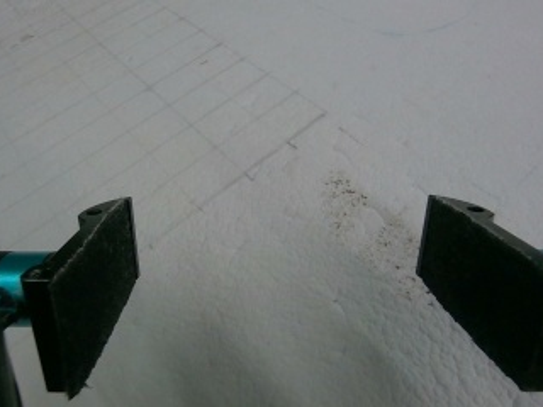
camera range to the spot at 73,38 (mm) ... 216
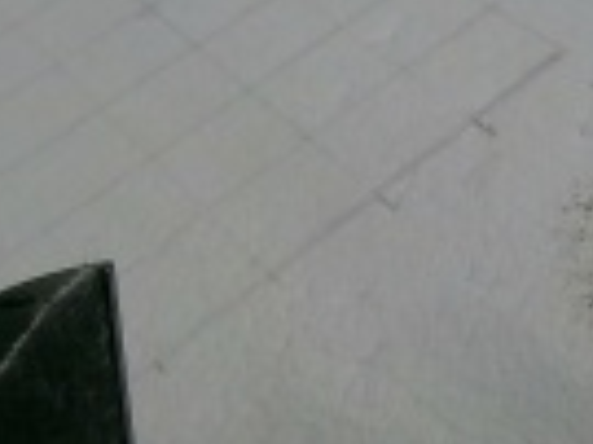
camera range to the spot at 336,50 (mm) ... 195
